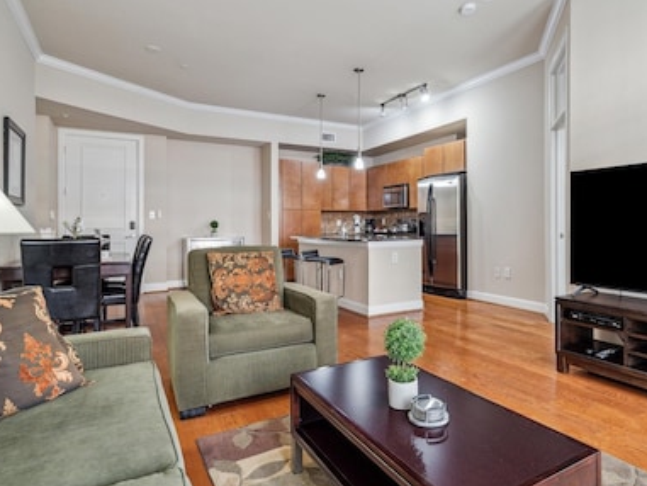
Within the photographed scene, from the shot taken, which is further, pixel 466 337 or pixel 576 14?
pixel 466 337

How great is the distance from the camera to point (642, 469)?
1673 millimetres

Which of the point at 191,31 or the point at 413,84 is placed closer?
the point at 191,31

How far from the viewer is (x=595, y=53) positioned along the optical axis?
9.99ft

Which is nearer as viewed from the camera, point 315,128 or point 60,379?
point 60,379

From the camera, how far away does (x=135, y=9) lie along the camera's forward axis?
406 cm

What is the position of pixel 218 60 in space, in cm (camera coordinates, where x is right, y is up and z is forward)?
(-112, 204, 514)

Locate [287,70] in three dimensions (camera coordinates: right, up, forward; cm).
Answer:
(-38, 206, 537)

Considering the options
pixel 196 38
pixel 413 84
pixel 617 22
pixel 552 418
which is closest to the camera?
pixel 552 418

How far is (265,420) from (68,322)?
6.85ft

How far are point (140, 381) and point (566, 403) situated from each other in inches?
88.0

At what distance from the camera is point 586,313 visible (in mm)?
2678

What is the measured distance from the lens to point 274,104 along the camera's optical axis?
6868mm

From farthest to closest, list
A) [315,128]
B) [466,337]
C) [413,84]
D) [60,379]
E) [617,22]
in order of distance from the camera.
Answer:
[315,128] > [413,84] > [466,337] > [617,22] > [60,379]

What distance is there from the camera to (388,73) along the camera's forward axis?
5.36 m

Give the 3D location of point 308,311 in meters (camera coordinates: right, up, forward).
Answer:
(-0.07, -0.44, 2.84)

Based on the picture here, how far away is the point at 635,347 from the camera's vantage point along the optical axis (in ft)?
7.99

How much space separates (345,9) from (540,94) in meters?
2.37

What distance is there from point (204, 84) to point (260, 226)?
2.80 m

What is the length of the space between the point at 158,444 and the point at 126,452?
0.08 meters

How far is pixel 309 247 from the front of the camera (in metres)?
6.65

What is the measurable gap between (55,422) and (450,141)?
6311 mm

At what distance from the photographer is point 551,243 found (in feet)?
14.1
